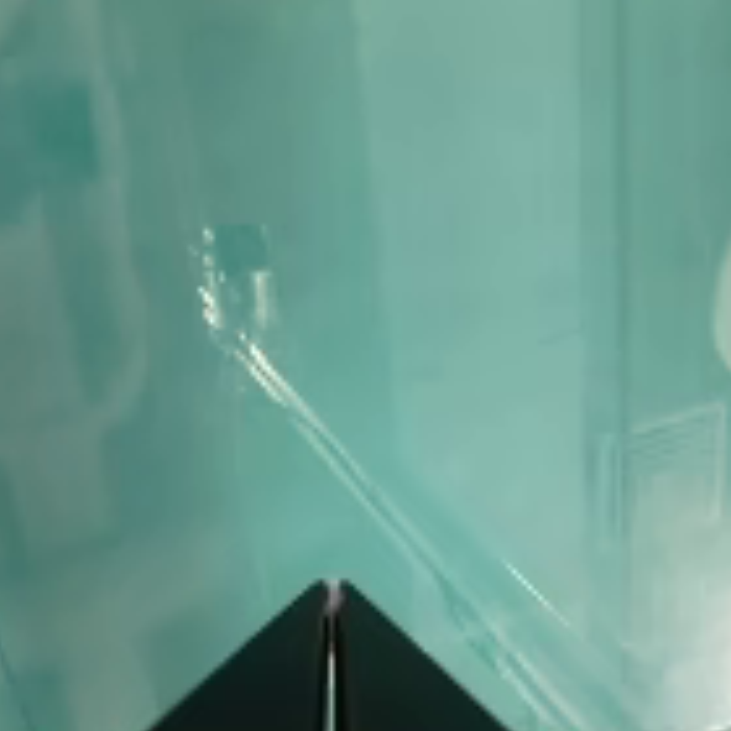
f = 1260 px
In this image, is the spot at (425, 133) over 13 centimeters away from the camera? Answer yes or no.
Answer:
Yes
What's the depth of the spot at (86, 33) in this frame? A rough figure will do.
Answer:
25 centimeters
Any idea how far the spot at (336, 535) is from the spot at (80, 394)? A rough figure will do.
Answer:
8 centimeters
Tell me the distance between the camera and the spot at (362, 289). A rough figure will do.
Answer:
30 centimeters
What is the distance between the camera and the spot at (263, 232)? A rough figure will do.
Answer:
29 centimeters
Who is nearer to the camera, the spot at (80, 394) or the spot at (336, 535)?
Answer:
The spot at (80, 394)
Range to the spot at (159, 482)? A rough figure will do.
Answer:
30 centimeters
